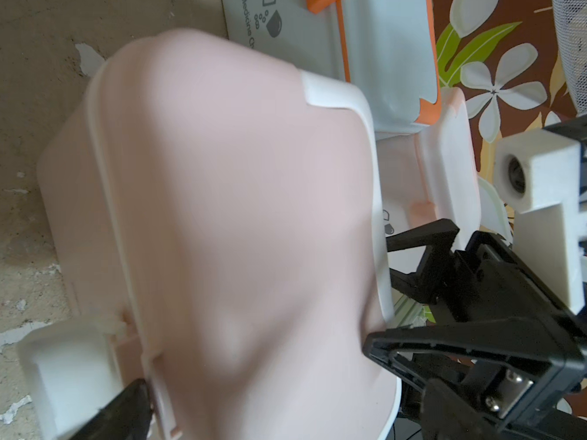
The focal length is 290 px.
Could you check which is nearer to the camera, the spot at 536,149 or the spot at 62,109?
The spot at 536,149.

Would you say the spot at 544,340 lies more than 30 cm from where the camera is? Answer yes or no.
No.

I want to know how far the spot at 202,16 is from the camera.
About 28.1 cm.

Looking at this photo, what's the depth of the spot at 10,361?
About 16.4 cm.

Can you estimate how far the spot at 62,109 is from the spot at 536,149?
About 27.2 cm.

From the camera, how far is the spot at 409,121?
About 25.8 cm.

